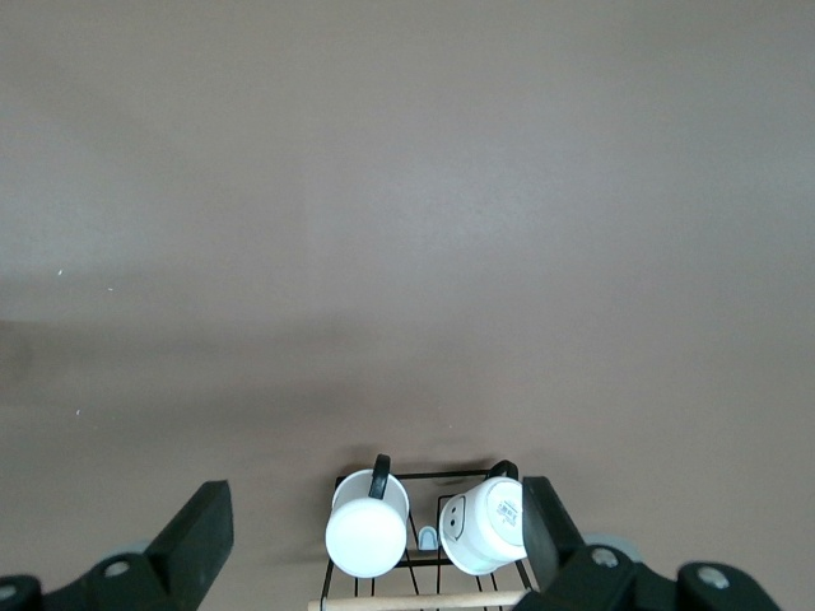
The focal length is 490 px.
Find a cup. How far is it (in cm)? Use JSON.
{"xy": [366, 531], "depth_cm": 51.2}
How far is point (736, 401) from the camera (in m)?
0.645
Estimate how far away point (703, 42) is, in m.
0.597
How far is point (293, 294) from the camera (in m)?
0.616
